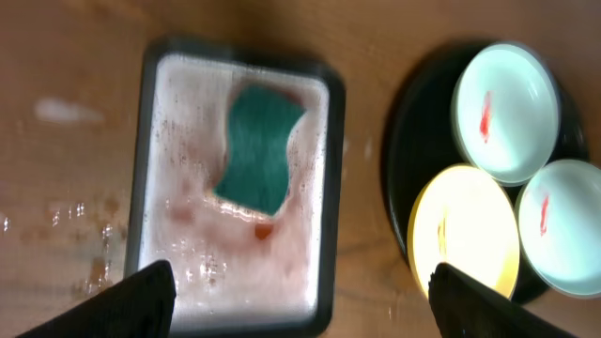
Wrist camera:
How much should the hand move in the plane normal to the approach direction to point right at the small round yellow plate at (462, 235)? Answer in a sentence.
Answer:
It's 208 mm to the right and 179 mm down in the gripper's frame.
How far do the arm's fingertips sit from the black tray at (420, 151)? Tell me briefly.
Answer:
324 mm, roughly.
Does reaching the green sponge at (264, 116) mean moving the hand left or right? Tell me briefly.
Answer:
Easy: left.
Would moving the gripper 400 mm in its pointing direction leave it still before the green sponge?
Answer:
No.
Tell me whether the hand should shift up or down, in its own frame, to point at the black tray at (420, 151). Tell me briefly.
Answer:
It's down in the gripper's frame.
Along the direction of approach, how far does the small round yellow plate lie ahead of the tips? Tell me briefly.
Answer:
Around 248 mm forward.
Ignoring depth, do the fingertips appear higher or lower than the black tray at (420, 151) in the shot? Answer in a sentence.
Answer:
The fingertips are lower in the shot.
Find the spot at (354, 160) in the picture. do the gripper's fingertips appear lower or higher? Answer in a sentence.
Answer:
The gripper's fingertips are lower in the picture.
